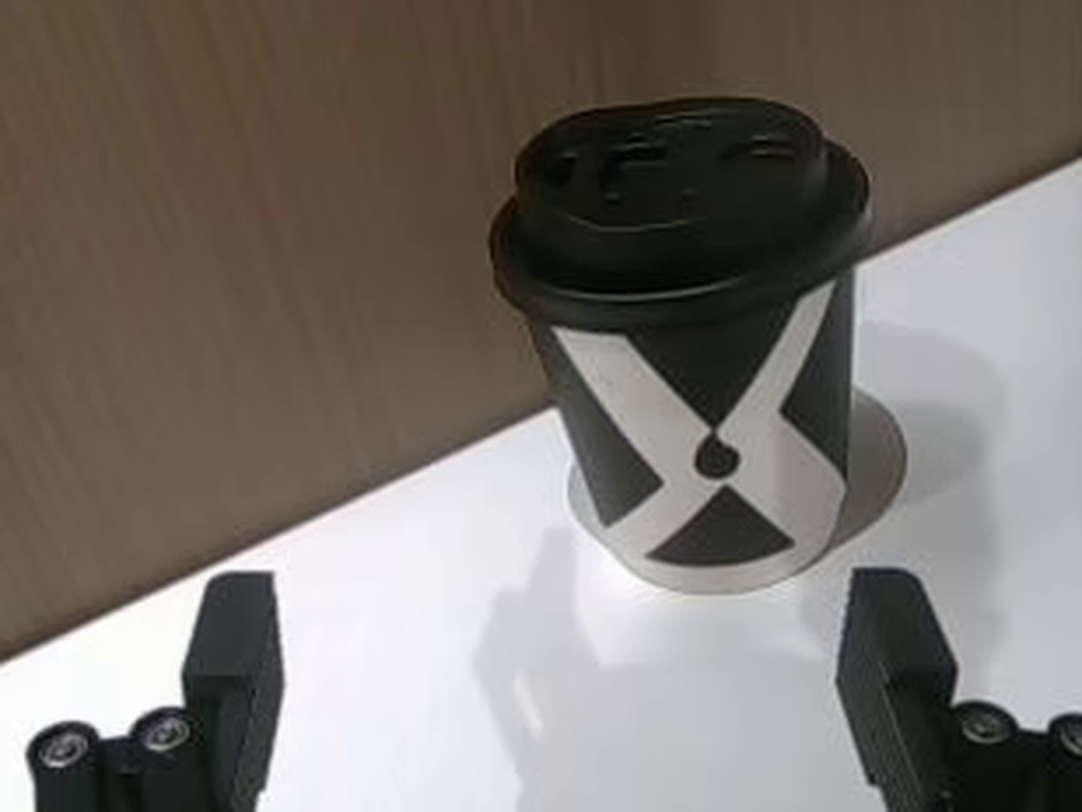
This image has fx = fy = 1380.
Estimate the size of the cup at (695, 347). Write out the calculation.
Real size ≈ 12.1 cm
Edge pixels: (664, 104), (726, 590)
Apparent size = √((726 − 664)² + (590 − 104)²) = 490 px
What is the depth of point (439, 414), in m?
0.42
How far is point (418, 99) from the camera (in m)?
0.38
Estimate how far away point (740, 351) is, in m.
0.30
